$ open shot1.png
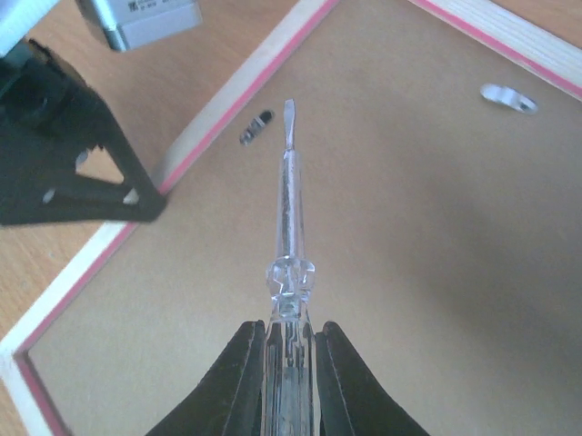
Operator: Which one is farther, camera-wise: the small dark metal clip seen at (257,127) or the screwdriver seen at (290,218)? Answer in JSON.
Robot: {"value": "small dark metal clip"}
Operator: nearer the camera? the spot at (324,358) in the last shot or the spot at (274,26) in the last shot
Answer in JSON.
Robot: {"value": "spot at (324,358) in the last shot"}
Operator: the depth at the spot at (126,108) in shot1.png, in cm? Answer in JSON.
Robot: {"value_cm": 25.0}
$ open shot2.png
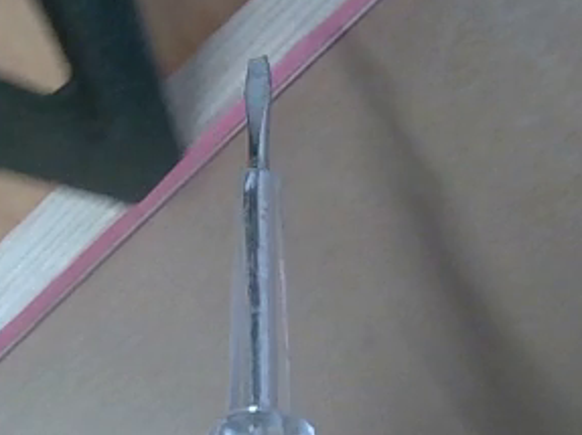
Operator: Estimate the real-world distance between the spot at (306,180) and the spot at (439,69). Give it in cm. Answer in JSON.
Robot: {"value_cm": 3.0}
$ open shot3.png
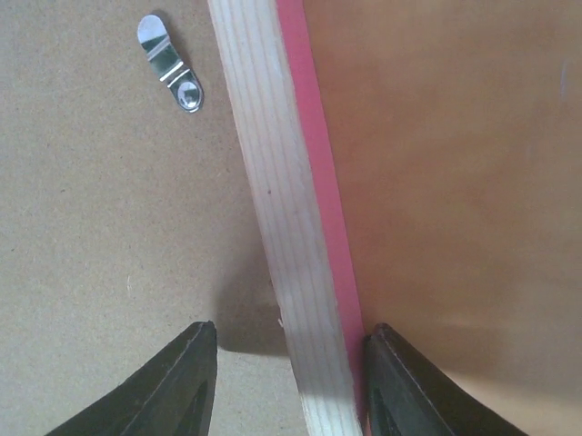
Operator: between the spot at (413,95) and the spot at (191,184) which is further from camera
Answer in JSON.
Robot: {"value": "spot at (191,184)"}
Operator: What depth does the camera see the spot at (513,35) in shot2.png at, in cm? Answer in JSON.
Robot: {"value_cm": 14.5}
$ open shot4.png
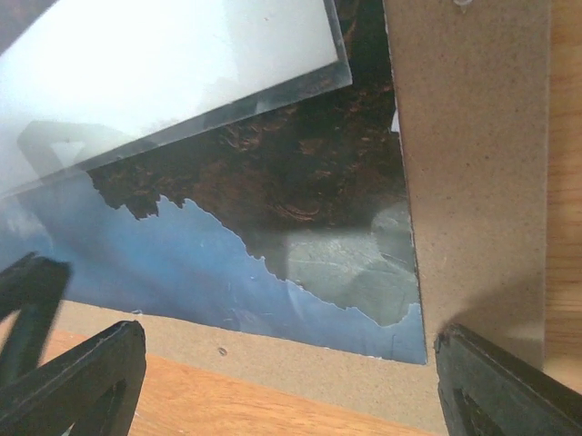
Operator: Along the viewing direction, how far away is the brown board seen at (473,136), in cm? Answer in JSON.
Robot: {"value_cm": 7.8}
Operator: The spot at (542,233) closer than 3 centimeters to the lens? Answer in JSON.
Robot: {"value": false}
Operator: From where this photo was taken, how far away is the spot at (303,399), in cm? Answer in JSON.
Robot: {"value_cm": 14.5}
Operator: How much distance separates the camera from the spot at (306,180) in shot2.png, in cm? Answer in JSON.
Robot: {"value_cm": 14.9}
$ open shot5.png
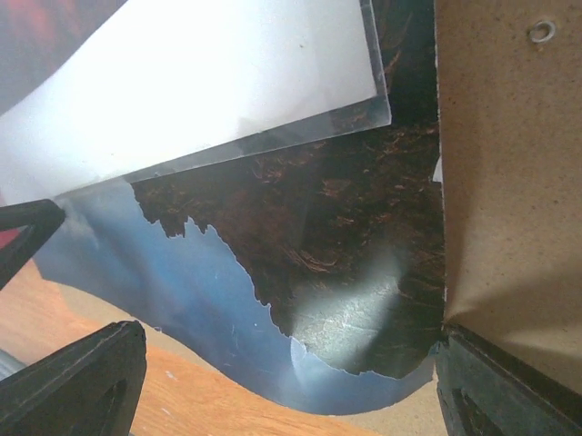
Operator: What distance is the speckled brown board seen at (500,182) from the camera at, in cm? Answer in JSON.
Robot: {"value_cm": 7.7}
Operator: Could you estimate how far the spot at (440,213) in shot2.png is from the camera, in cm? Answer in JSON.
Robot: {"value_cm": 14.1}
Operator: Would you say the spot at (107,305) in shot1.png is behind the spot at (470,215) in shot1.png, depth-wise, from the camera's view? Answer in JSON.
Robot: {"value": true}
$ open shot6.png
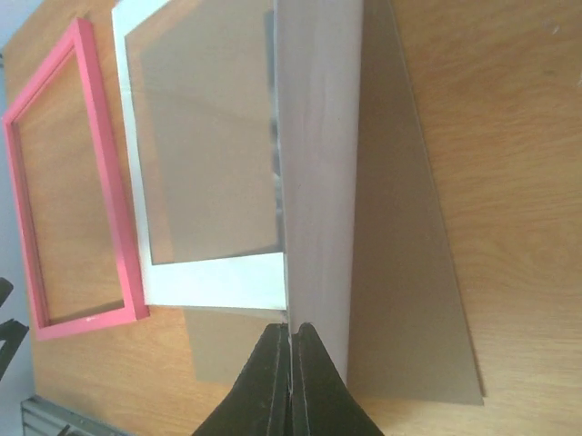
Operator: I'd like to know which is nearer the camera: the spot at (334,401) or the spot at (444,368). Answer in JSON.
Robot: {"value": "spot at (334,401)"}
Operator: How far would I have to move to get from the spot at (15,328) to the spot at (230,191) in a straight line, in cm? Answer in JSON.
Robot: {"value_cm": 21.7}
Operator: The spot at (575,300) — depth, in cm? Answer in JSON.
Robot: {"value_cm": 21.2}
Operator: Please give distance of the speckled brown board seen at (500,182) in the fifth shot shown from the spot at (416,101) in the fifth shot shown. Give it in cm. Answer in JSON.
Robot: {"value_cm": 2.5}
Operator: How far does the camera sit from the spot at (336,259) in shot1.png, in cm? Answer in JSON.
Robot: {"value_cm": 18.0}
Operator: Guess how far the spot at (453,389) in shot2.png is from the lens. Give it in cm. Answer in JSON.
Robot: {"value_cm": 13.3}
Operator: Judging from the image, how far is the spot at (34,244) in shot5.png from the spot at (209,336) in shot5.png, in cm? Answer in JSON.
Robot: {"value_cm": 12.0}
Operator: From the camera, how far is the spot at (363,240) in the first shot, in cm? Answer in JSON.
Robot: {"value_cm": 17.7}
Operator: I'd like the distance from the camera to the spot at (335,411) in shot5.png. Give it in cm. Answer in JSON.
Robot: {"value_cm": 13.5}
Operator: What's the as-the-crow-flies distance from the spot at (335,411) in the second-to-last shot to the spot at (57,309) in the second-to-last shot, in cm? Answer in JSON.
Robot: {"value_cm": 25.8}
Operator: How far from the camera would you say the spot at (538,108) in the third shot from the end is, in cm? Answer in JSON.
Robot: {"value_cm": 7.1}
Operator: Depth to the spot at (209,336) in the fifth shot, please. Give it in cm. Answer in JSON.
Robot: {"value_cm": 16.5}
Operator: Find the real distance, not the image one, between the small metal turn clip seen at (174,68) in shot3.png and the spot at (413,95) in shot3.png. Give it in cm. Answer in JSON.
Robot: {"value_cm": 6.2}
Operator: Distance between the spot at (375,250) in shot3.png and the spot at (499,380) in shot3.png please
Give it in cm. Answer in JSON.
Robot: {"value_cm": 4.4}
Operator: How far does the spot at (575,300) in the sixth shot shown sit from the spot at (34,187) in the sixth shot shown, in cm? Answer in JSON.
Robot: {"value_cm": 78.7}
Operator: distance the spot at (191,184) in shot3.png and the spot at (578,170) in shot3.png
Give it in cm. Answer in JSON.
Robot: {"value_cm": 9.4}
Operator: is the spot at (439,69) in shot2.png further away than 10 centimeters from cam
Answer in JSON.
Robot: {"value": true}
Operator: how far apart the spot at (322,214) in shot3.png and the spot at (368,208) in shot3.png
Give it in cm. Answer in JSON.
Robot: {"value_cm": 1.6}
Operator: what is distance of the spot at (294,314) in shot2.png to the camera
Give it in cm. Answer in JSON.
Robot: {"value_cm": 14.3}
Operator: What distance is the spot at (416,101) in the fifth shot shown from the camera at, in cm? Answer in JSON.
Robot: {"value_cm": 7.8}
